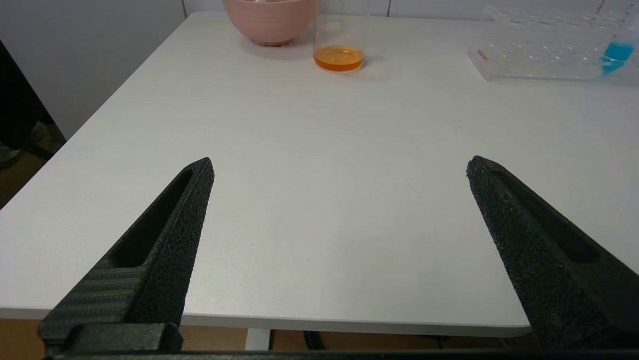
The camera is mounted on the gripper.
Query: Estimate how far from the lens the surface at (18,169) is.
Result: 138.4 centimeters
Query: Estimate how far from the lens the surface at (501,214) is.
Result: 10.0 centimeters
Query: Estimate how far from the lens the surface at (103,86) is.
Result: 76.9 centimeters
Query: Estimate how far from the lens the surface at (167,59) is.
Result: 47.5 centimeters
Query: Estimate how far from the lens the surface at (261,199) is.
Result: 28.2 centimeters
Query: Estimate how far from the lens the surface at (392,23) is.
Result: 57.7 centimeters
